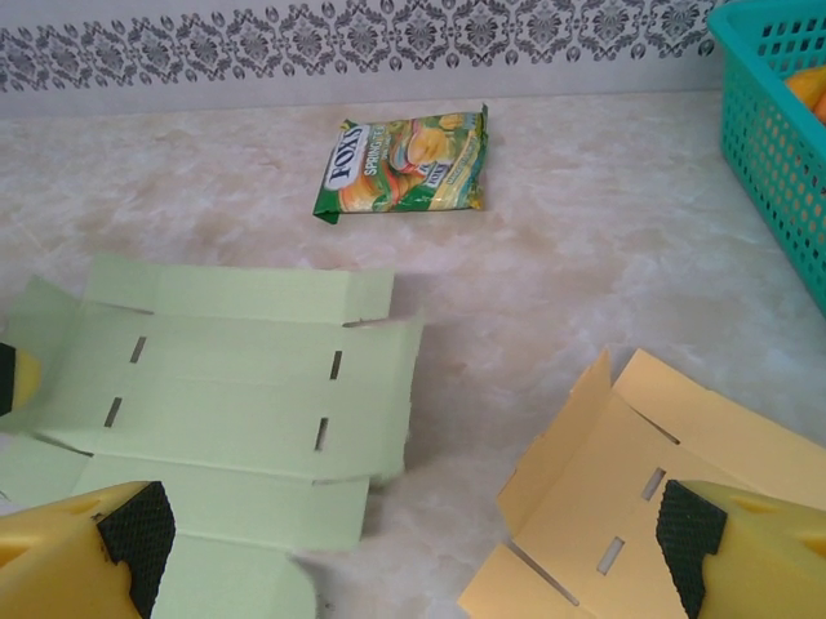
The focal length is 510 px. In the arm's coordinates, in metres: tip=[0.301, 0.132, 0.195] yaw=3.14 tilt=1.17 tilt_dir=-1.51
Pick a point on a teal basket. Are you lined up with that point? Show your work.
Teal basket: pixel (775, 168)
Going straight down, the gripper lands: below the picture
Gap right in the picture: about 0.227 m
Gap up in the picture: about 0.260 m
Picture right, in the arm's axes = (cos(yaw), sin(yaw)) = (cos(3.14), sin(3.14)) = (-1.000, 0.002)
Picture up, in the arm's axes = (-sin(yaw), cos(yaw)) = (-0.002, -1.000)
Move = gap right * picture right + gap up * picture up = 0.227 * (-1.000, 0.002) + 0.260 * (-0.002, -1.000) = (-0.228, -0.260) m
Target = tip + move = (0.301, 0.132) + (-0.228, -0.260) = (0.073, -0.128) m
Length of the move = sqrt((-0.228)^2 + (-0.260)^2) = 0.346 m
Lined up (within 0.02 m)? 0.346 >= 0.02, so no
